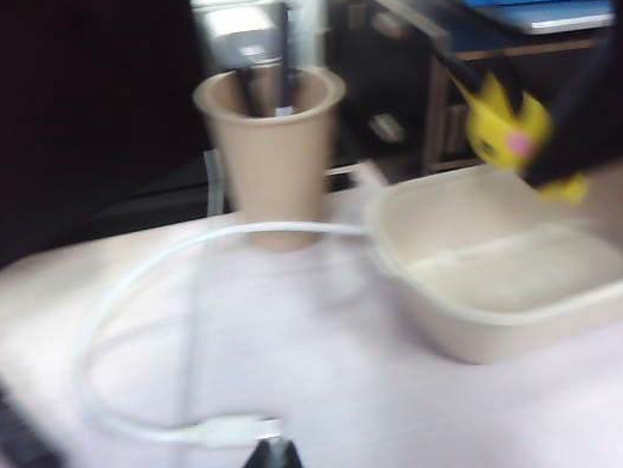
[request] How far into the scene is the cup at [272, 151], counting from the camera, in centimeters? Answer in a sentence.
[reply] From the lens, the cup at [272, 151] is about 28.1 centimeters away.
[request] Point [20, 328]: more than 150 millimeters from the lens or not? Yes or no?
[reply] Yes.
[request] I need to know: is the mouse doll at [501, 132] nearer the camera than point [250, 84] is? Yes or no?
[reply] Yes.
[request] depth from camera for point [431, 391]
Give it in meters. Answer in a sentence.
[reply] The distance from the camera to point [431, 391] is 0.242 meters.
